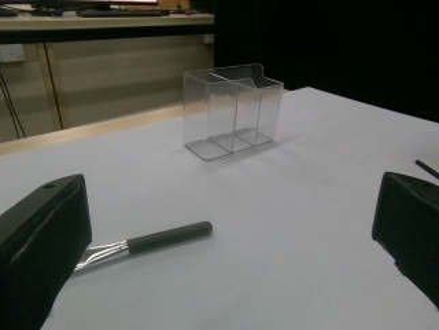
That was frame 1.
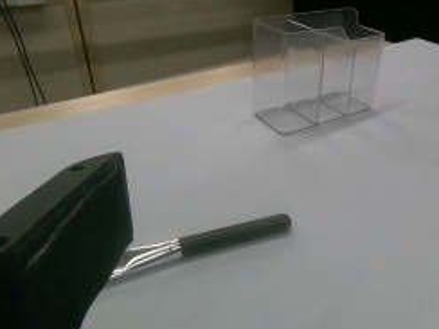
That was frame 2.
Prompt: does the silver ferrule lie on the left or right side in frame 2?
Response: left

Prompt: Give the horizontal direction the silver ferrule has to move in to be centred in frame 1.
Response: right

